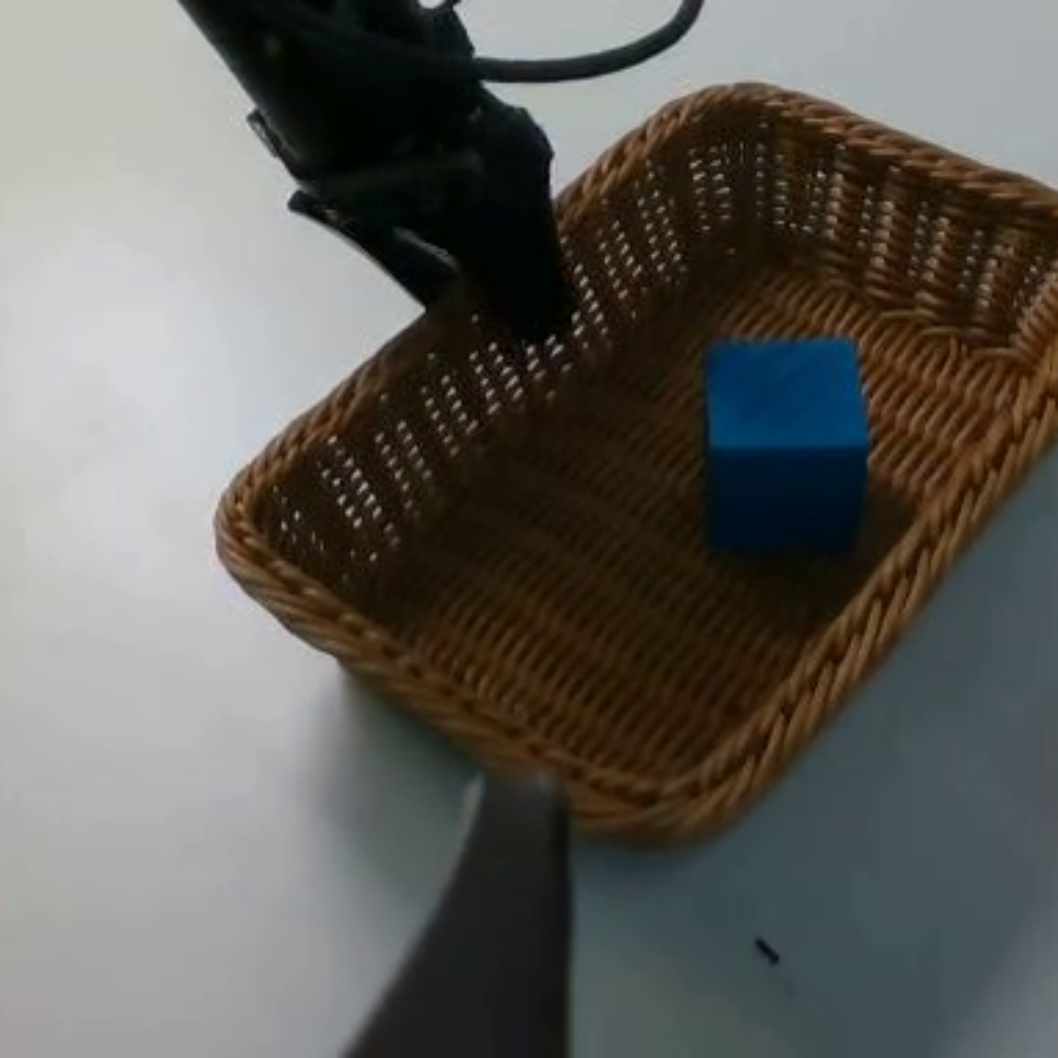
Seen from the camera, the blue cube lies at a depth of 53.8 centimeters.
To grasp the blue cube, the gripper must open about 4.8 centimeters.
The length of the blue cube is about 6.9 centimeters.
